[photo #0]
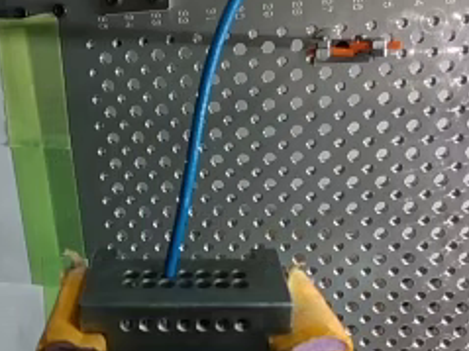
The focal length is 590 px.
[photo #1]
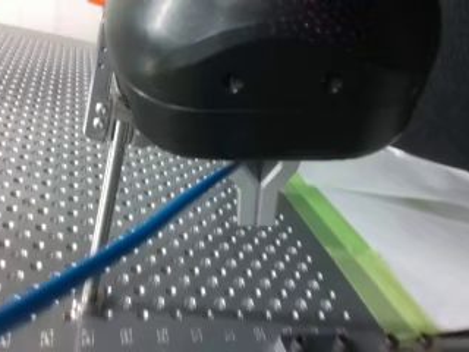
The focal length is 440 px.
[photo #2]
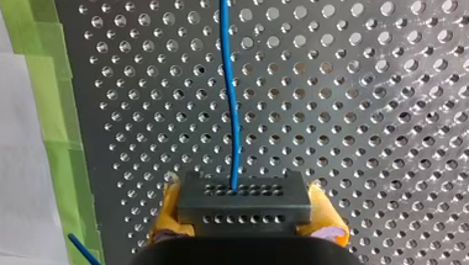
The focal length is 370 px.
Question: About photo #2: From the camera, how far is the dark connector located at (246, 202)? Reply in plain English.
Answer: The depth of the dark connector located at (246, 202) is 0.113m.

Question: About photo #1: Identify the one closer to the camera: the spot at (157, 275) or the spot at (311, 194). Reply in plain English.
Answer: Checking the spot at (157, 275) against the spot at (311, 194), the one with less depth is the spot at (157, 275).

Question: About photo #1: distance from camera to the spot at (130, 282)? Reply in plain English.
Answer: The scene depth at the spot at (130, 282) is 0.274m.

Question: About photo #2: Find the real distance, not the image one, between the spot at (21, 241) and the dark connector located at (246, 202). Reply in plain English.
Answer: The actual distance between the spot at (21, 241) and the dark connector located at (246, 202) is close to 0.409m.

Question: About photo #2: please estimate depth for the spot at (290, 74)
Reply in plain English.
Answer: Relative to the camera, the spot at (290, 74) sits at a depth of 0.292m.

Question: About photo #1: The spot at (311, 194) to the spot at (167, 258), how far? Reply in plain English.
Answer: Taking depth into account, the spot at (311, 194) and the spot at (167, 258) are 0.213m apart.

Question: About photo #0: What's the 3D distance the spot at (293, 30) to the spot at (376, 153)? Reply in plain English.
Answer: In the real scene, the spot at (293, 30) and the spot at (376, 153) are separated by 0.107m, point to point.

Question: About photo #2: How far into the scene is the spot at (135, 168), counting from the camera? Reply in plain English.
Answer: The range from the camera to the spot at (135, 168) is 0.351m.

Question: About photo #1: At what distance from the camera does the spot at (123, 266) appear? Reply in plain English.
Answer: Seen from the camera, the spot at (123, 266) lies at a depth of 0.286m.

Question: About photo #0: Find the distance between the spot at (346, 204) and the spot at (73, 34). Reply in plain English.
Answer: The actual distance between the spot at (346, 204) and the spot at (73, 34) is close to 0.240m.

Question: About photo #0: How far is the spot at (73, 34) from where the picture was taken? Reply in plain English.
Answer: The z-distance from the camera to the spot at (73, 34) is 0.436m.

